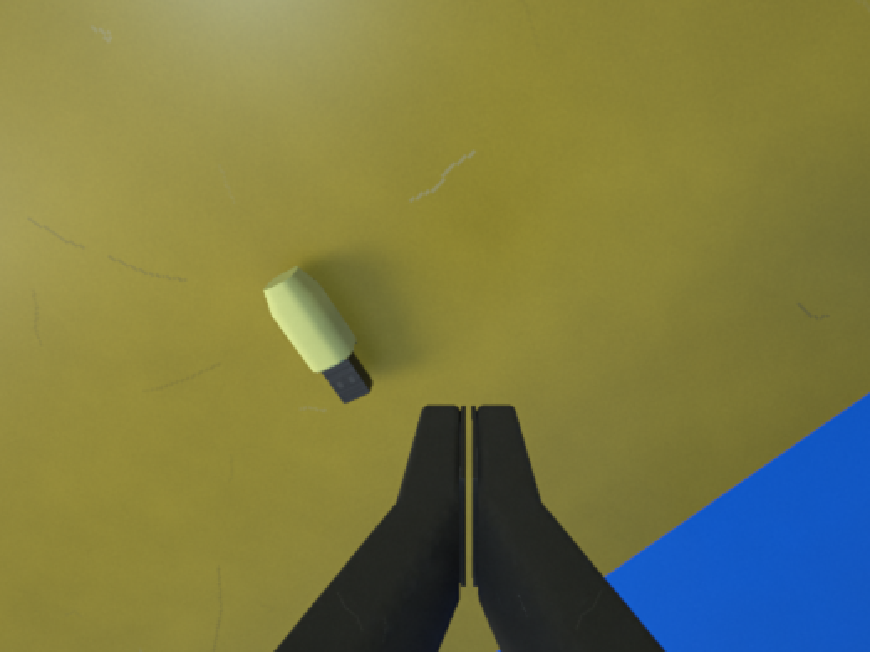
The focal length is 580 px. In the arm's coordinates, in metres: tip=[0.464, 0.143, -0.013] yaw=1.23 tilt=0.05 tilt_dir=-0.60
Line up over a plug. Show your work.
Plug: pixel (317, 332)
Going straight down, the gripper lands at: (470, 325)
Offset right in the picture ≈ -0.037 m
Offset up in the picture ≈ 0.005 m
Picture right, in the arm's axes = (cos(yaw), sin(yaw)) = (cos(1.23), sin(1.23)) = (0.334, 0.942)
Picture up, in the arm's axes = (-sin(yaw), cos(yaw)) = (-0.942, 0.334)
Move = offset right × picture right + offset up × picture up = -0.037 × (0.334, 0.942) + 0.005 × (-0.942, 0.334) = (-0.017, -0.033) m
Goal = tip + move = (0.464, 0.143) + (-0.017, -0.033) = (0.447, 0.110) m
Length of the move = √((-0.017)² + (-0.033)²) = 0.037 m
Lined up before moving (within 0.02 m)? 0.037 ≥ 0.02, so no
